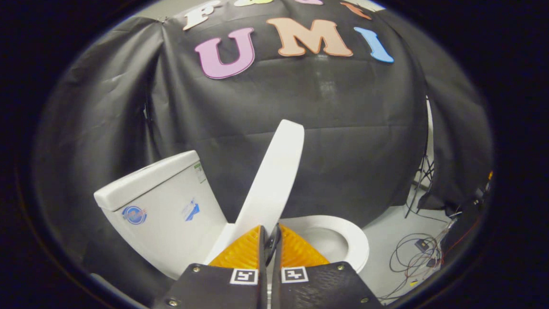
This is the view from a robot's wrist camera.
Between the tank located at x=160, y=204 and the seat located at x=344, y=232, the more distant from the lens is the seat.
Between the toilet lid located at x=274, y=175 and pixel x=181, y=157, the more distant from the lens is pixel x=181, y=157.
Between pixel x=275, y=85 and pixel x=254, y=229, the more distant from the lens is pixel x=275, y=85.
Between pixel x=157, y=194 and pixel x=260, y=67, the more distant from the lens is pixel x=260, y=67.
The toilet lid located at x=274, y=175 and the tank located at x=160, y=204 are 30 cm apart.
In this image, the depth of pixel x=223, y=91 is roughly 65 cm.
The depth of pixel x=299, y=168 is 70 cm.
